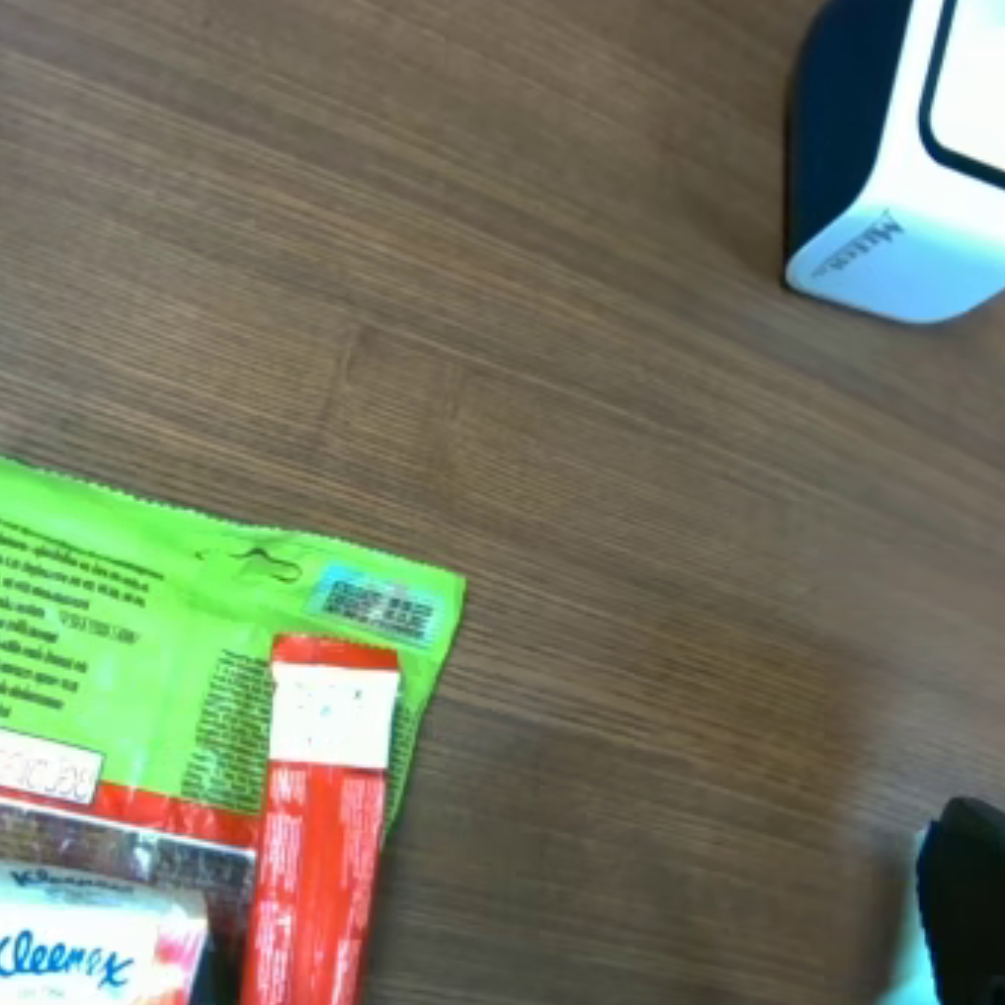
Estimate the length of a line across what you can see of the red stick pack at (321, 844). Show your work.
Actual size ≈ 2.8 cm
Endpoints: (262, 839), (377, 850)
Size in the image = √((377 - 262)² + (850 - 839)²) = 116 px
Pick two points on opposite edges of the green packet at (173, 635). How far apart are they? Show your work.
Actual size ≈ 7.6 cm
Endpoints: (127, 825), (203, 514)
Size in the image = √((203 - 127)² + (825 - 514)²) = 320 px
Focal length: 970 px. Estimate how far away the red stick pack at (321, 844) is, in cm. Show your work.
Distance from the camera = focal length × actual size / size in the image = 970 × 2.8 / 116 = 23.4 cm
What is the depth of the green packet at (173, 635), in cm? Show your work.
Distance from the camera = focal length × actual size / size in the image = 970 × 7.6 / 320 = 23.0 cm
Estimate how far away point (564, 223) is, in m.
0.336
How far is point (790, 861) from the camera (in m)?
0.325
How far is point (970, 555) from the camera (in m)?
0.384
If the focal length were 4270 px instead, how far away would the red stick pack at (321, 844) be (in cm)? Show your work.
Distance from the camera = focal length × actual size / size in the image = 4270 × 2.8 / 116 = 103.1 cm
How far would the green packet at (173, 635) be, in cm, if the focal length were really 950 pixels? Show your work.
Distance from the camera = focal length × actual size / size in the image = 950 × 7.6 / 320 = 22.6 cm
